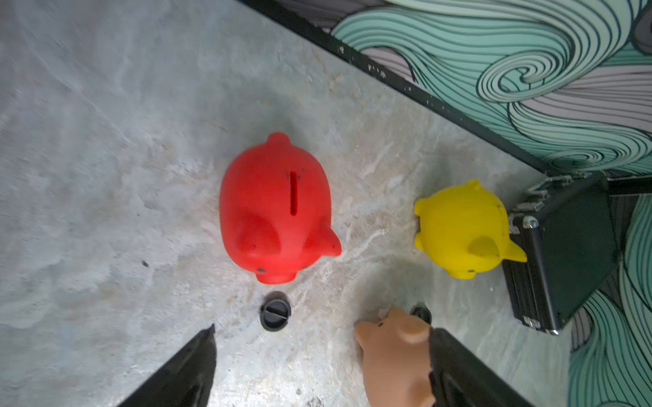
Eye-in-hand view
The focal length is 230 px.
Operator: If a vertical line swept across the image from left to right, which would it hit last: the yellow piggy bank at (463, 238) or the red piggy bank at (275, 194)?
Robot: The yellow piggy bank
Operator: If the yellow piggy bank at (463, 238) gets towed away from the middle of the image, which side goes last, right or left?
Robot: Left
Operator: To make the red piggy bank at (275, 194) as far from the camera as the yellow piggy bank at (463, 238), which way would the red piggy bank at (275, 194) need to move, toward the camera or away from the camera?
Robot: Away from the camera
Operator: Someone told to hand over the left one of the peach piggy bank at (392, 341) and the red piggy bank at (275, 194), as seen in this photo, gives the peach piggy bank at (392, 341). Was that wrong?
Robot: Yes
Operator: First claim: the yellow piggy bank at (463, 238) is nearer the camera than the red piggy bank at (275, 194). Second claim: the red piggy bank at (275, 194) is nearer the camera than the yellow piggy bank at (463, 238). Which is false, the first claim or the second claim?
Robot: The first claim
